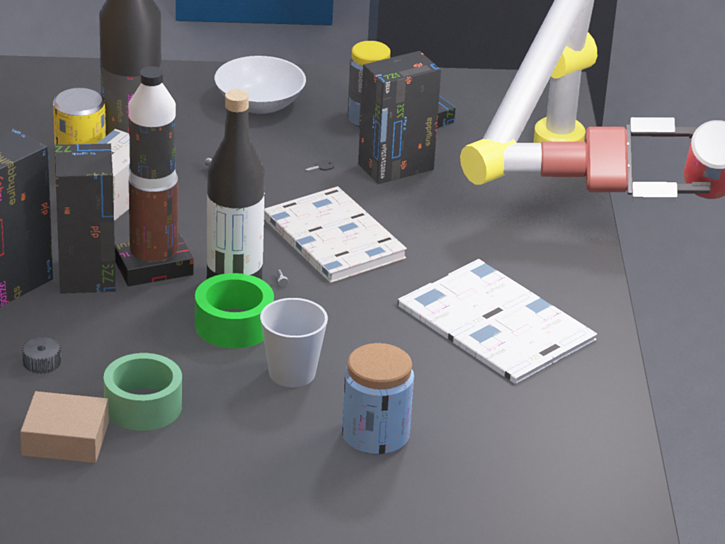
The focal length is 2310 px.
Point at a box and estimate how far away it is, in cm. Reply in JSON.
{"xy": [153, 270], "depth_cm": 314.8}
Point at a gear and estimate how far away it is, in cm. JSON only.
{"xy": [41, 355], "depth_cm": 297.4}
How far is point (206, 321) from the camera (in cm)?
303.5
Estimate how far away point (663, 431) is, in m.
4.090
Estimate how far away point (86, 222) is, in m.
3.067
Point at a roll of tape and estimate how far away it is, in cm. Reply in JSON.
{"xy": [146, 405], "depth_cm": 287.1}
